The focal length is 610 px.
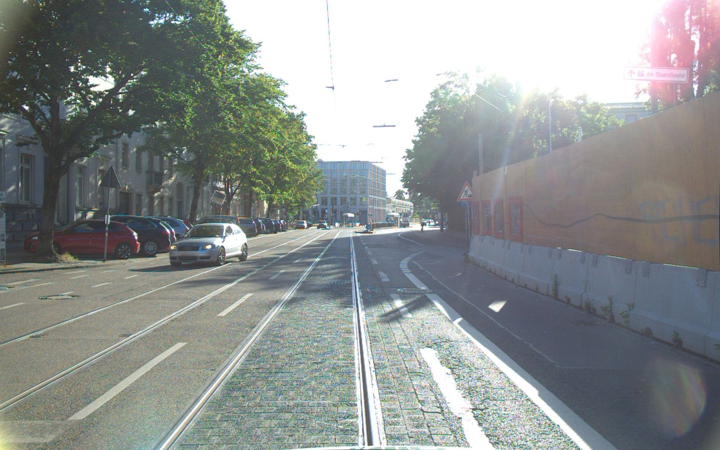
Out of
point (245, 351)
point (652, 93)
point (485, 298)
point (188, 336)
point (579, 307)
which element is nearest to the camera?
point (245, 351)

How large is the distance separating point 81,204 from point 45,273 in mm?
18244

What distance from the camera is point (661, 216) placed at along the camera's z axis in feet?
28.2

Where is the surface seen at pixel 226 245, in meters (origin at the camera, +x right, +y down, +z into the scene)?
(-4.81, 0.80, 20.90)

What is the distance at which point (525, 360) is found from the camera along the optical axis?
6663 mm

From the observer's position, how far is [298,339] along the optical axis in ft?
25.1

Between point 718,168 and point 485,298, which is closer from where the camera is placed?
point 718,168

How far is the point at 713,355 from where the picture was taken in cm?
716

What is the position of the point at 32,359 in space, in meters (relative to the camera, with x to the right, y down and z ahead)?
(-3.59, 1.42, 6.53)

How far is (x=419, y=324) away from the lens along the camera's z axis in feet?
29.4

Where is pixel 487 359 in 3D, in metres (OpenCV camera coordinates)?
(1.33, 1.43, 6.60)

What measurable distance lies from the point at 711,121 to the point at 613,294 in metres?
3.53

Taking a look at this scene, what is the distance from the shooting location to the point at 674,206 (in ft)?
27.1

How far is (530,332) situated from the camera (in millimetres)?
8333

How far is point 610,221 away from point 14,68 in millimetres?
14944

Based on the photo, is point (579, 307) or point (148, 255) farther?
point (148, 255)

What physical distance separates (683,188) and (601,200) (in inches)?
111

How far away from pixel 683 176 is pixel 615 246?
2494mm

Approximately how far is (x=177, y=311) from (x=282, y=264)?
32.2ft

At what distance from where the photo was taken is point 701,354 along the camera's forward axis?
7.32 m

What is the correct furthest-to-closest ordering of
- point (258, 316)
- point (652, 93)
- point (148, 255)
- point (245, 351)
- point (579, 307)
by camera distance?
1. point (652, 93)
2. point (148, 255)
3. point (579, 307)
4. point (258, 316)
5. point (245, 351)

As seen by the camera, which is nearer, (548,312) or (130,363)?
(130,363)

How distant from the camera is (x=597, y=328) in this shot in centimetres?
891
